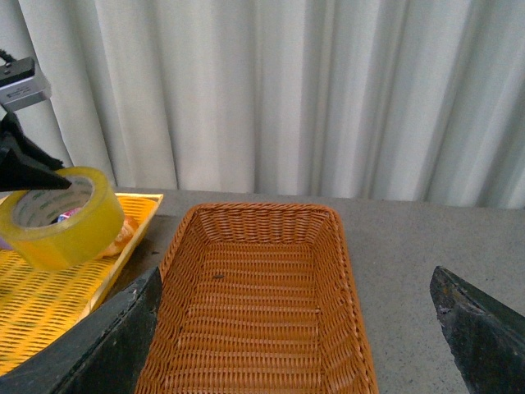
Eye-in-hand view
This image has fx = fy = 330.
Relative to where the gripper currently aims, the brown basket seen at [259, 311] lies 1.3 centimeters to the left and 26.5 centimeters down.
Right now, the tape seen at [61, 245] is 26.6 centimeters from the gripper tips.
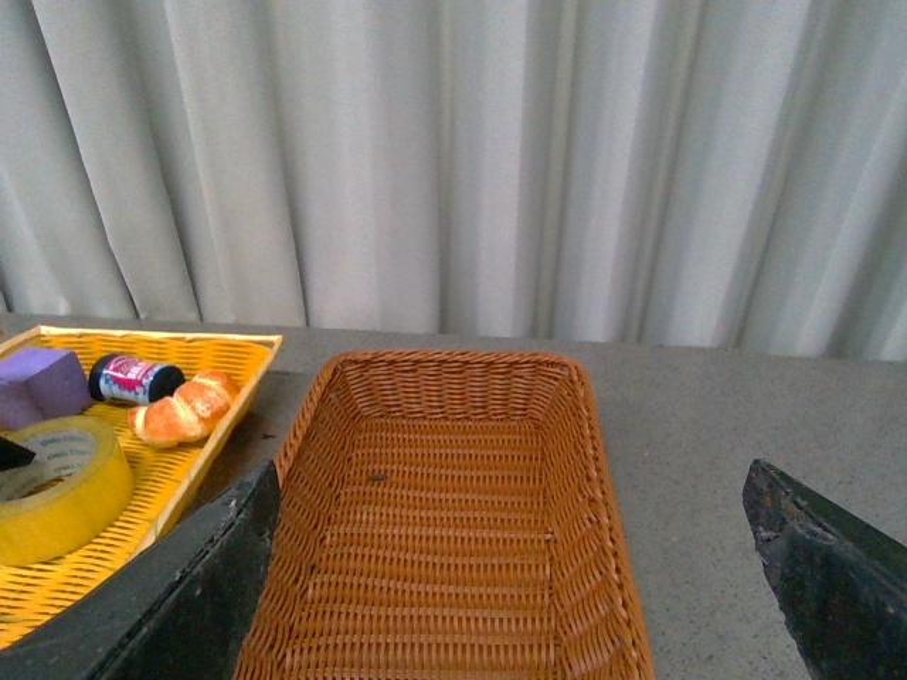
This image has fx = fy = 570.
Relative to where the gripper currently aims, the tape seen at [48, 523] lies 29.7 centimeters to the left and 23.8 centimeters down.
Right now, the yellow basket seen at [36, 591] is 43.9 centimeters from the gripper tips.
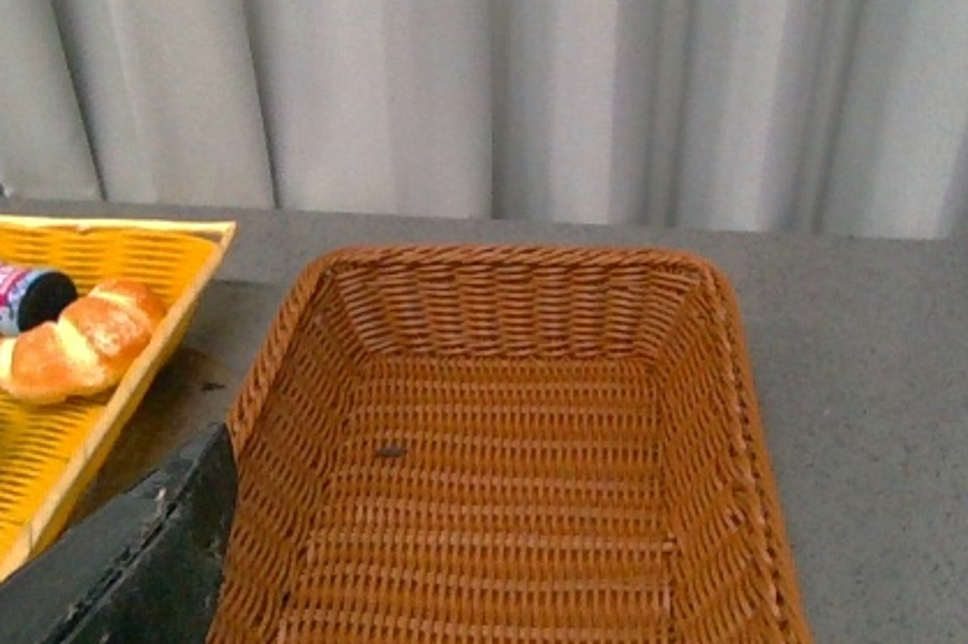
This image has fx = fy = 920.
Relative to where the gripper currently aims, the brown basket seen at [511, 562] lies 1.3 centimeters to the left and 26.5 centimeters down.
